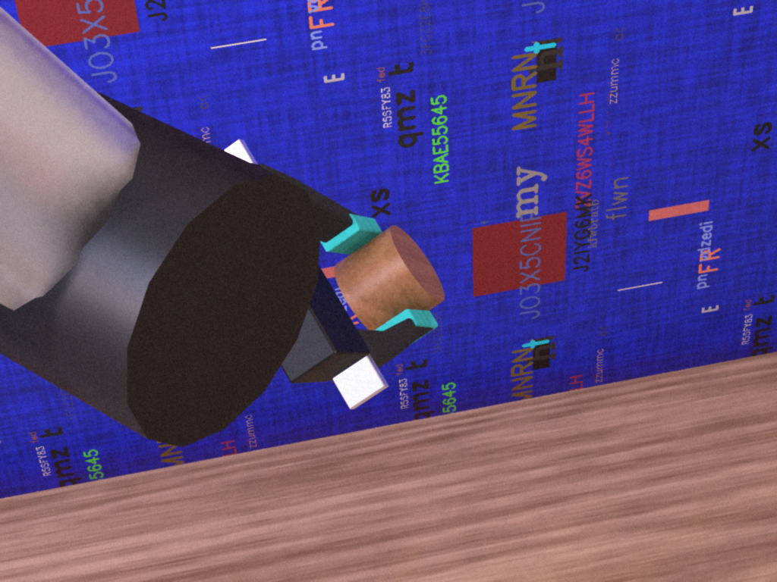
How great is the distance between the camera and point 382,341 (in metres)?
0.793

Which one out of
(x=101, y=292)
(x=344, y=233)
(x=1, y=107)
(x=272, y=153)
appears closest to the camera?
(x=1, y=107)

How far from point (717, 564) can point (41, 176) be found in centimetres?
71.5

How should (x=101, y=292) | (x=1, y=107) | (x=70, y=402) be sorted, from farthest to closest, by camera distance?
(x=70, y=402) → (x=101, y=292) → (x=1, y=107)

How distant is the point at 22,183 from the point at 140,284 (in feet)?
0.159

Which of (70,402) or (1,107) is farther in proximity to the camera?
(70,402)

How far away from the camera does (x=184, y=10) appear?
1.008 m

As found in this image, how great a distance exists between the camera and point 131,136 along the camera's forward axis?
58.3cm

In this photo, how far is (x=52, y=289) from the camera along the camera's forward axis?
1.876ft

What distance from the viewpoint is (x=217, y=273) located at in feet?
1.908

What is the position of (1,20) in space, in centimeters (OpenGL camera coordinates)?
(-11.8, 8.3, -53.5)

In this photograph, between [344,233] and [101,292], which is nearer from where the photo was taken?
[101,292]

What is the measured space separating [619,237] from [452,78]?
0.642 feet

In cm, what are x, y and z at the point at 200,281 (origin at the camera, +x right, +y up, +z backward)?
(-6.2, 0.3, -57.5)

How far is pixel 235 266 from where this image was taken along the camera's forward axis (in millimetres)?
589

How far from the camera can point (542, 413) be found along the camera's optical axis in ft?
4.095

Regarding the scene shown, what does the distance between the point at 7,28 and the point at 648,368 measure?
83.7 cm

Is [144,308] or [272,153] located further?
[272,153]

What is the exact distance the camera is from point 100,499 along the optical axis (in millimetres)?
1210

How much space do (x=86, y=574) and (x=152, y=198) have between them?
25.49 inches

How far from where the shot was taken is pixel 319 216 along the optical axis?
84.8 cm

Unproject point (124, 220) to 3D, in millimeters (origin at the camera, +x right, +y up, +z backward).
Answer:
(-85, 23, -564)

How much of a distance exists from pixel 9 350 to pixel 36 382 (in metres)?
0.584
